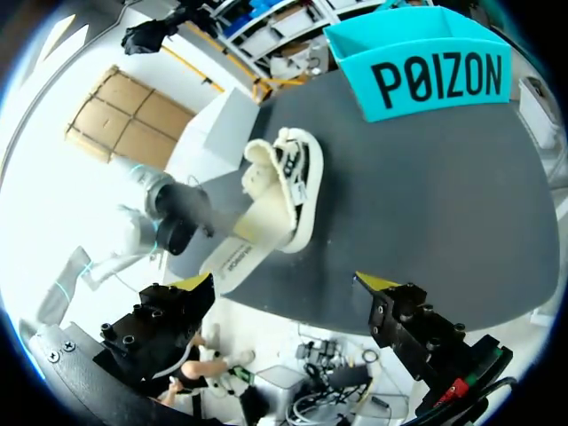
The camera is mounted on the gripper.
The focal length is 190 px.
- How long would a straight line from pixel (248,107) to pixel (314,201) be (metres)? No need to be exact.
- 0.48 metres
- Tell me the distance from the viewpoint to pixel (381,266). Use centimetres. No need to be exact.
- 24 centimetres
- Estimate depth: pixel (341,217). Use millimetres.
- 303 millimetres
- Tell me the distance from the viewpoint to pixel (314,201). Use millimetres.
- 334 millimetres
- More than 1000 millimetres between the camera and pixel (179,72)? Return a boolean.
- true
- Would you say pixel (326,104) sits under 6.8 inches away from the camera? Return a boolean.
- false
